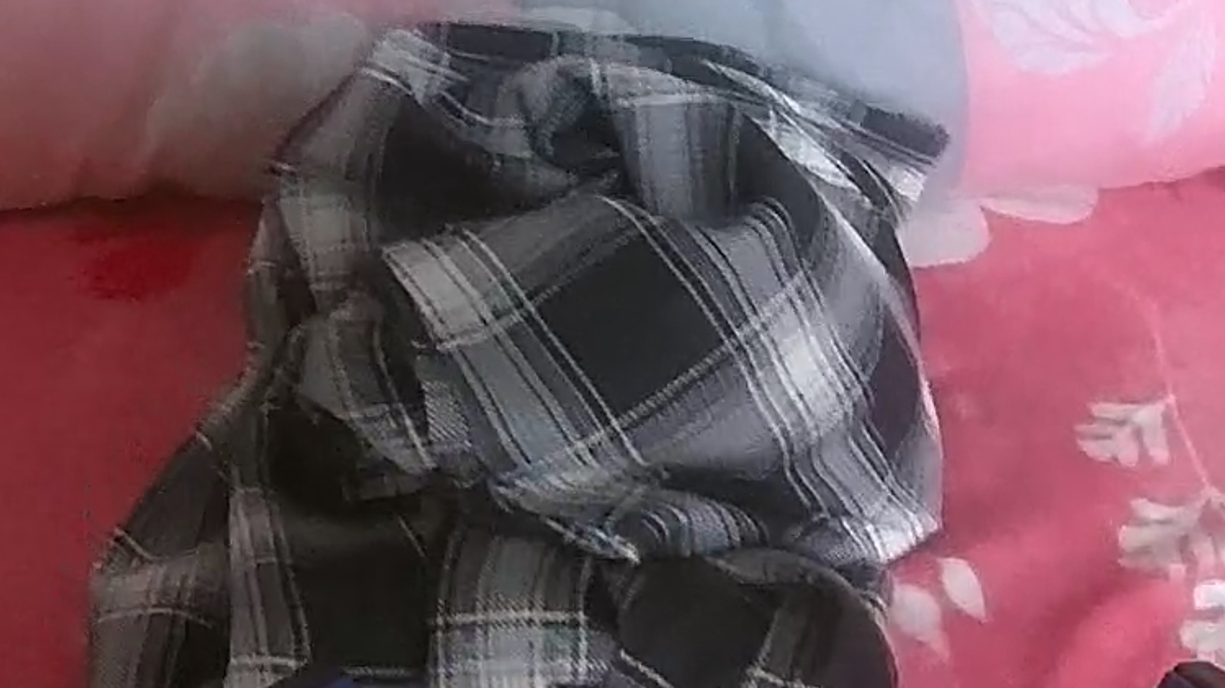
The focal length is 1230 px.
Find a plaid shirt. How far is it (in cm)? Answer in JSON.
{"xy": [529, 443], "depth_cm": 24.1}
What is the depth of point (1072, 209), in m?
0.52
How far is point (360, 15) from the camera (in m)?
0.34
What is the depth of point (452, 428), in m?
0.24
